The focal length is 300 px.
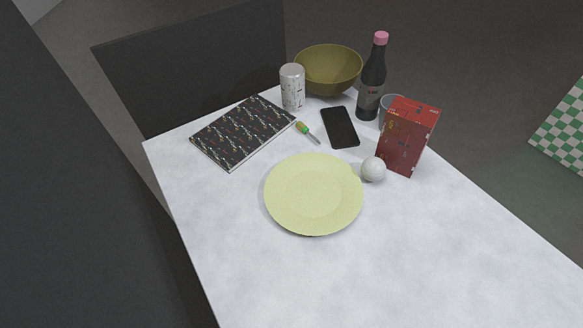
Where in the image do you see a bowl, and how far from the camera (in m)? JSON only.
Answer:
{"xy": [329, 68], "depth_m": 0.951}

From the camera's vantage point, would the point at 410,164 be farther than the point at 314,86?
No

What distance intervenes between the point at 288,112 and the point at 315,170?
0.207m

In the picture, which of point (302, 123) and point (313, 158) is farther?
point (302, 123)

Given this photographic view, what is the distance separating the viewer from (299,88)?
795mm

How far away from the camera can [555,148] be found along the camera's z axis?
1.499m

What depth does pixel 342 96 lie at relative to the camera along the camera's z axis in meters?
0.892

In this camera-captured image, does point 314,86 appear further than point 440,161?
Yes

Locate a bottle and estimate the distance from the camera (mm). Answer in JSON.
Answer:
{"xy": [372, 80], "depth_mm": 720}

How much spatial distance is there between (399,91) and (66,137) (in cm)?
184.3

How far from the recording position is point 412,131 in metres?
0.602

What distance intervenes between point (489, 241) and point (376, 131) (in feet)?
1.162

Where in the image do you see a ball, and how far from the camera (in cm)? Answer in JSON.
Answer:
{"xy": [373, 168], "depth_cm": 65.9}

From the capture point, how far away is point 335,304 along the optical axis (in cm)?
53.8

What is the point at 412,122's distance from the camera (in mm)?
587

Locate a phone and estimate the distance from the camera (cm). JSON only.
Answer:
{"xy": [339, 127], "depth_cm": 80.0}

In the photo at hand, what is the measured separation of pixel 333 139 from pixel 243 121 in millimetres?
249

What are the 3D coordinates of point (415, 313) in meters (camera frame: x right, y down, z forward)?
(0.215, 0.258, 0.524)

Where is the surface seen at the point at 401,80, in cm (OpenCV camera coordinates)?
(72.3, -54.8, 198.4)

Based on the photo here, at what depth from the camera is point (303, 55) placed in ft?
3.001

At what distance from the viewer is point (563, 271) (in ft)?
1.826
